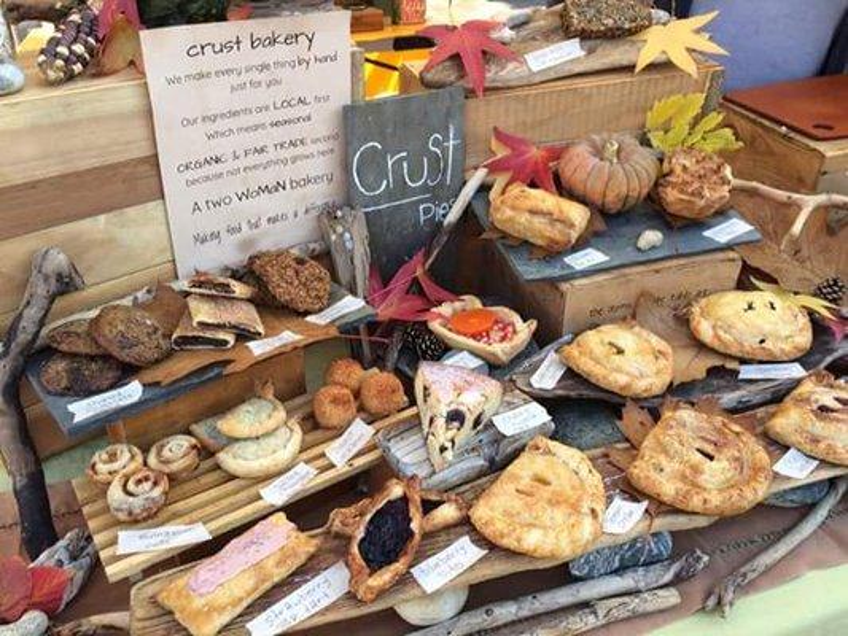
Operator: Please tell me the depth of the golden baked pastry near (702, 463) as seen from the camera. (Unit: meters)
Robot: 1.23 m
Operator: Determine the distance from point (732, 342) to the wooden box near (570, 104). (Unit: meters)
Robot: 0.39 m
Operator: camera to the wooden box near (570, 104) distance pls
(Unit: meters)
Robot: 1.56 m
